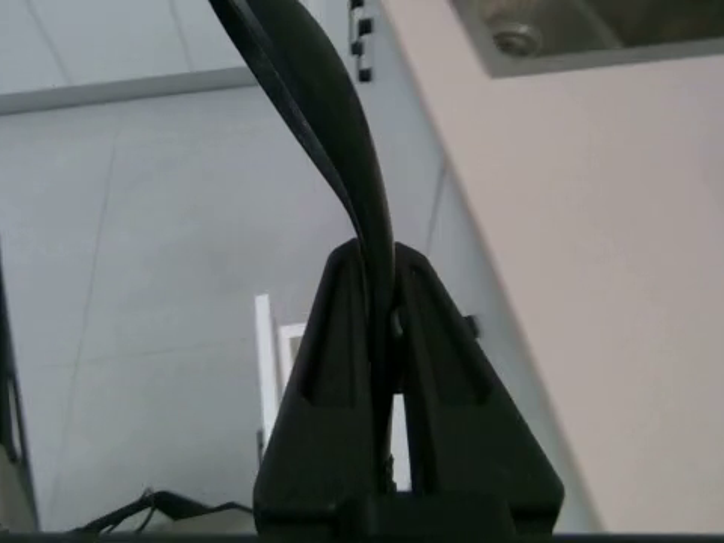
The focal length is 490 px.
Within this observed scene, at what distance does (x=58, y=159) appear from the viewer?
155.5 centimetres

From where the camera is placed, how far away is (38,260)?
134.0 centimetres

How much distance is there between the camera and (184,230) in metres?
1.378

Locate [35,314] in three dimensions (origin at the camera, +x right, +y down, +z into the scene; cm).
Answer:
(-86.6, 11.4, 124.2)

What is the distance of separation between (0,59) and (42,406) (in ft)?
3.719

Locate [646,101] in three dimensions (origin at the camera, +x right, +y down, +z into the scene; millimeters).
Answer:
(260, -156, 453)

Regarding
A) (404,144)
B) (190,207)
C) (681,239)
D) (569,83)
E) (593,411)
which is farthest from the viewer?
(190,207)

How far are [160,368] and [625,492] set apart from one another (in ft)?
3.583

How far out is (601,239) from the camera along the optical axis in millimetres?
357

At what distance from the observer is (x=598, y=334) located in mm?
313

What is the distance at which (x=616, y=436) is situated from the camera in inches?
10.86

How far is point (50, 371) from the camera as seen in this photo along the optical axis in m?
1.150

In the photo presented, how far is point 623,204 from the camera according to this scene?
14.88 inches

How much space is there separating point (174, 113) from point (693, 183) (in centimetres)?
163.5

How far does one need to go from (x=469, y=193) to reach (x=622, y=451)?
204 millimetres

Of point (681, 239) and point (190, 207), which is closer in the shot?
point (681, 239)

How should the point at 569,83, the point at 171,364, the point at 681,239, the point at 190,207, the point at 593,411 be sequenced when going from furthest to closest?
1. the point at 190,207
2. the point at 171,364
3. the point at 569,83
4. the point at 681,239
5. the point at 593,411

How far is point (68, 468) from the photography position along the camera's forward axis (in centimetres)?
101.5

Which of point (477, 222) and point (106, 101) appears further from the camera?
point (106, 101)

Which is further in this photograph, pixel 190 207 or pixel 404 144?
pixel 190 207

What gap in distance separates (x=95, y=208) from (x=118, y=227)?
11.7cm

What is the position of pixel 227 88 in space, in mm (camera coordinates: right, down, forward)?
(-487, -655, 1716)

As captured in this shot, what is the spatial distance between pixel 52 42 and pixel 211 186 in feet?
2.240
